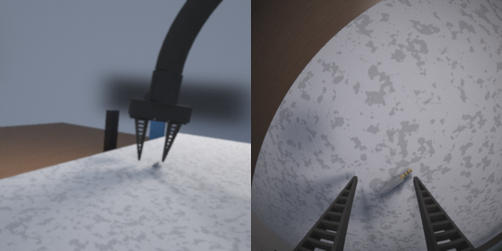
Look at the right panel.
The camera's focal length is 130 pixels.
**Is the separation between point (308,19) and the camera under 50 centimetres?
A) Yes
B) No**
B

**The plug seen at (394,182) — depth?
A) 12 centimetres
B) 8 centimetres**
A

**Could you check which is nearer to the camera, point (266,67) or point (354,69)?
A) point (354,69)
B) point (266,67)**
A

**Find the depth of point (363,103).
A) 11 centimetres
B) 23 centimetres**
A

**What depth would a depth sensor at the camera report for point (381,166)?
A) 59 centimetres
B) 6 centimetres
C) 12 centimetres
D) 27 centimetres**
C

